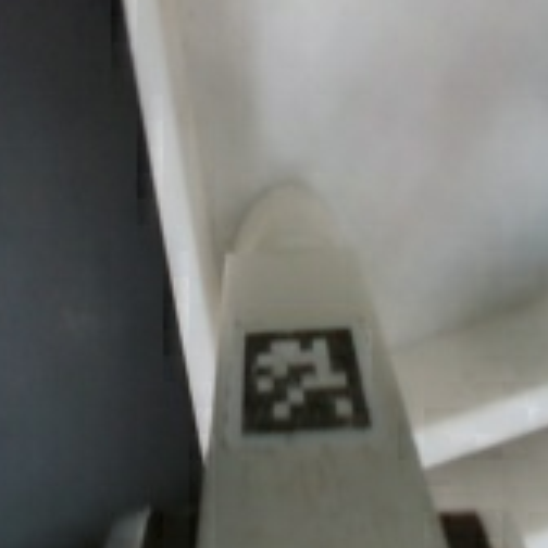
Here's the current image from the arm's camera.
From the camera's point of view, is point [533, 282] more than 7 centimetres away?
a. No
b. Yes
b

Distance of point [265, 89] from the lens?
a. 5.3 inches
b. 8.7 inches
a

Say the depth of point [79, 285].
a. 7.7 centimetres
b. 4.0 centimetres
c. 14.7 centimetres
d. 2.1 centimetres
c

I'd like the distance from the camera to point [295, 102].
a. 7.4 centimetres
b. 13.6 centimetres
b

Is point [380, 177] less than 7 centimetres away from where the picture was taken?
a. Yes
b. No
b

